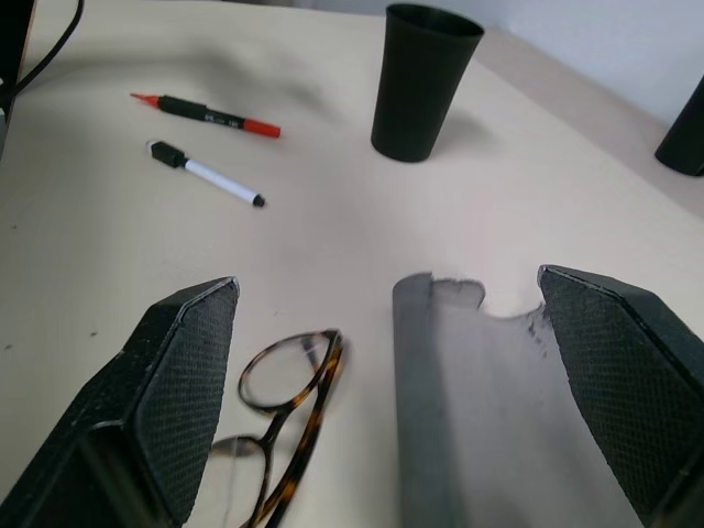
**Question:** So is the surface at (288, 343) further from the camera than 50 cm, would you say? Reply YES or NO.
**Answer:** NO

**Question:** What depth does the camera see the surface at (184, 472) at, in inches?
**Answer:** 2.7

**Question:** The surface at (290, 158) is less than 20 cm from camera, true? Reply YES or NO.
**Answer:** NO

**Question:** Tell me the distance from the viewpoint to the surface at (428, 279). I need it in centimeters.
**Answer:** 24.1

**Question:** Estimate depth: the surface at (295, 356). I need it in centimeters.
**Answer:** 23.0

